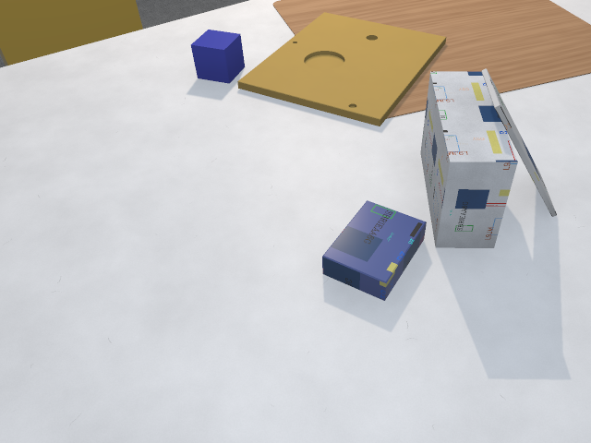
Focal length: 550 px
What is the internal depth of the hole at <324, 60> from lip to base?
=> ~0.5cm.
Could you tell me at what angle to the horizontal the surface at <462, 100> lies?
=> ~0 deg.
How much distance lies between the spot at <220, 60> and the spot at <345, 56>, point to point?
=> ~14.3cm.
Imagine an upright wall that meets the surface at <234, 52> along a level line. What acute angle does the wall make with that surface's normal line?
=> ~90 deg.
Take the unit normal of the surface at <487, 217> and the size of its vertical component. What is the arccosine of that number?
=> ~90 deg.
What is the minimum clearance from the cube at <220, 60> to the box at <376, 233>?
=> ~26.2cm.
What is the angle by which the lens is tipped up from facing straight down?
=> ~47 deg.
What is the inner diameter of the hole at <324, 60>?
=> ~4.7cm.
